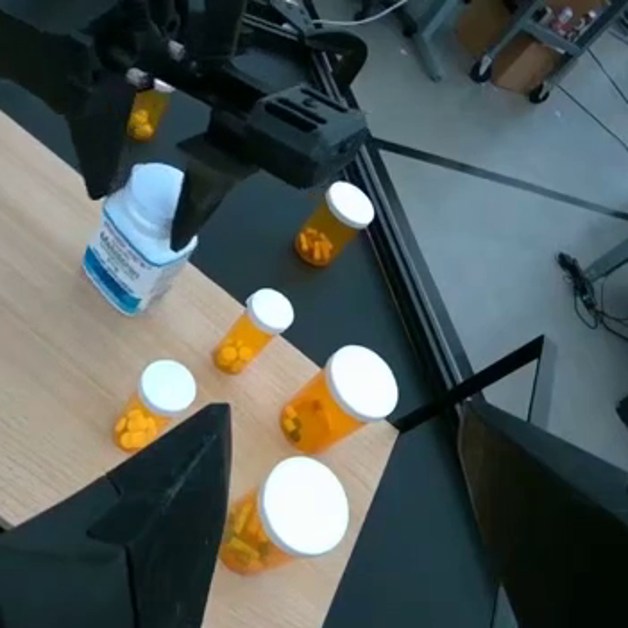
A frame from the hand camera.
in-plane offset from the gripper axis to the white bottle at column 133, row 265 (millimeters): left 95, down 23
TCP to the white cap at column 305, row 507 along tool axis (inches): 4.8
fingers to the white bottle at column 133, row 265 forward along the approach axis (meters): 0.203
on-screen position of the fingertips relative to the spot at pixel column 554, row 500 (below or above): above
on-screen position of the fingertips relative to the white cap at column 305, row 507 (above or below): above
